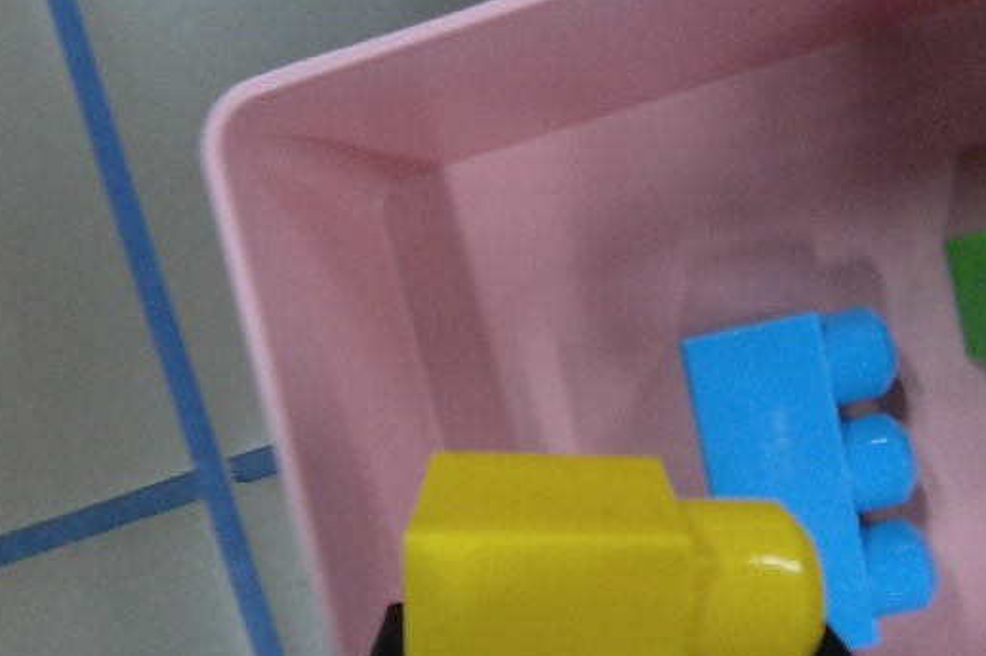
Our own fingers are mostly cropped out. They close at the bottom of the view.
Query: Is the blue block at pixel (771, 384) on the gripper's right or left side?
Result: My answer: right.
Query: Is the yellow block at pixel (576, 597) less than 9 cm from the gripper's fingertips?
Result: Yes.
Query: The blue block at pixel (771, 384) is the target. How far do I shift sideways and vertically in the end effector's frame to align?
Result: Go 2.1 in to the right and 1.2 in up.
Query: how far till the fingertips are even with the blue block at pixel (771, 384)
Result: Around 3.6 in to go.
